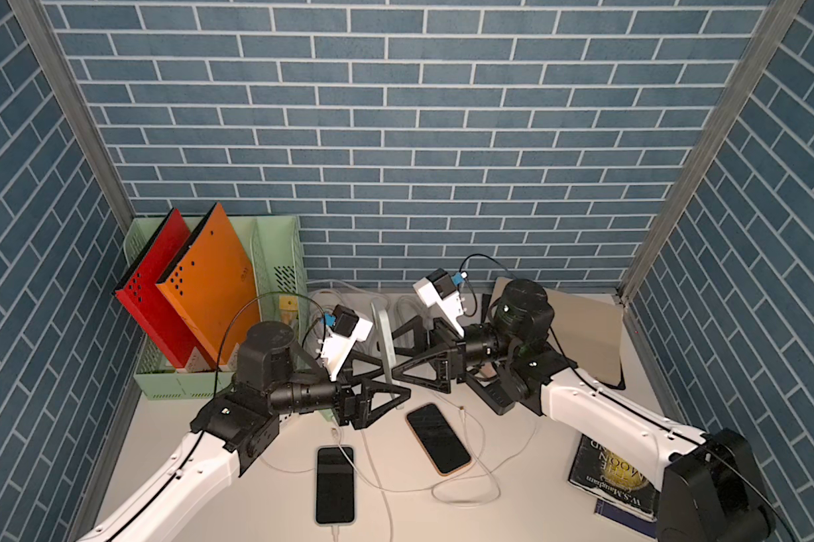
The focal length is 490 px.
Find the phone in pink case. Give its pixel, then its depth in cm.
(445, 448), 95.2 cm
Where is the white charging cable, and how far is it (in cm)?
(489, 466), 93.8 cm
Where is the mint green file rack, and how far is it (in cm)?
(142, 231), 100.3 cm
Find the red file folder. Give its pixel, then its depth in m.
(138, 288), 0.842 m
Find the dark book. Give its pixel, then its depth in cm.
(628, 491), 88.0 cm
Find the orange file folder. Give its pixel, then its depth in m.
(199, 278), 0.859 m
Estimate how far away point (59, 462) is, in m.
0.86
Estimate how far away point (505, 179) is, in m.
1.03
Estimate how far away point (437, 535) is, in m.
0.86
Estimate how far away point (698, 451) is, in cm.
48.5
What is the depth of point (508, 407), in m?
1.00
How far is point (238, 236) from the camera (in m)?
1.03
